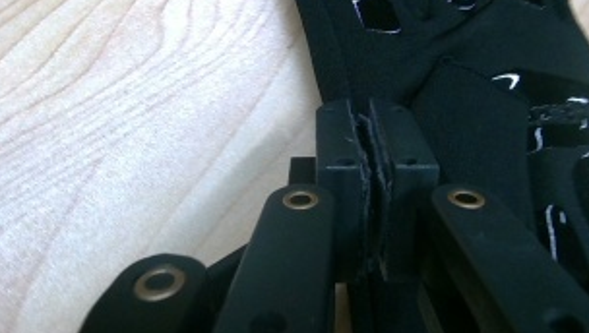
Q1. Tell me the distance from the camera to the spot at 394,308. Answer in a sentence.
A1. The distance between the lens and the spot at 394,308 is 9.3 centimeters.

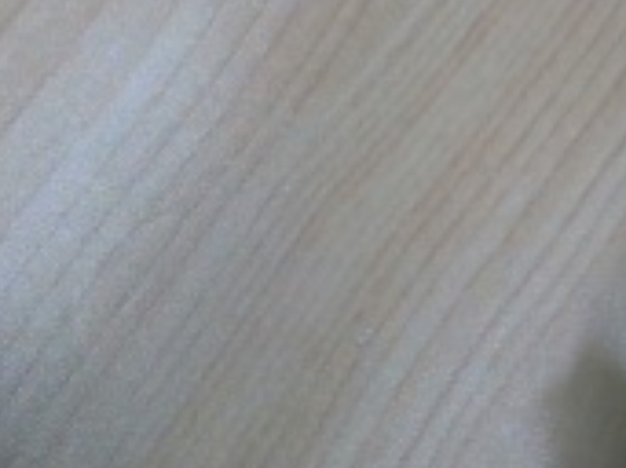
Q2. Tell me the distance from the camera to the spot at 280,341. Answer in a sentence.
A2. The distance between the lens and the spot at 280,341 is 9.8 centimeters.

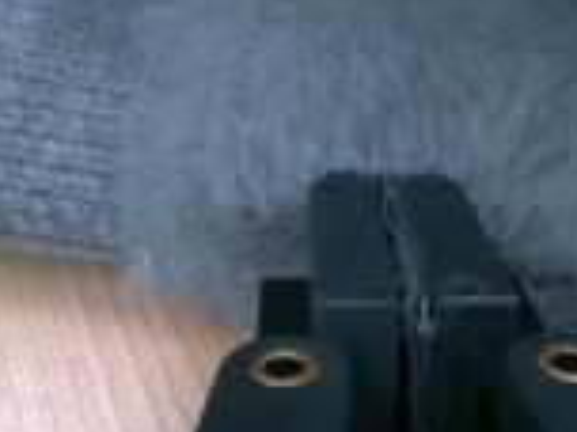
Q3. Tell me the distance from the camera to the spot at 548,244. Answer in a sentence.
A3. The distance between the lens and the spot at 548,244 is 9.3 centimeters.

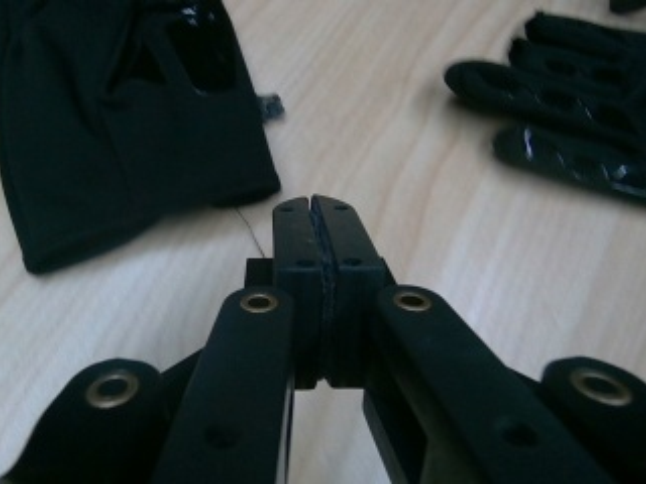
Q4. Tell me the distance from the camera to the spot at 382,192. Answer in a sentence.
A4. The distance between the lens and the spot at 382,192 is 17.4 centimeters.

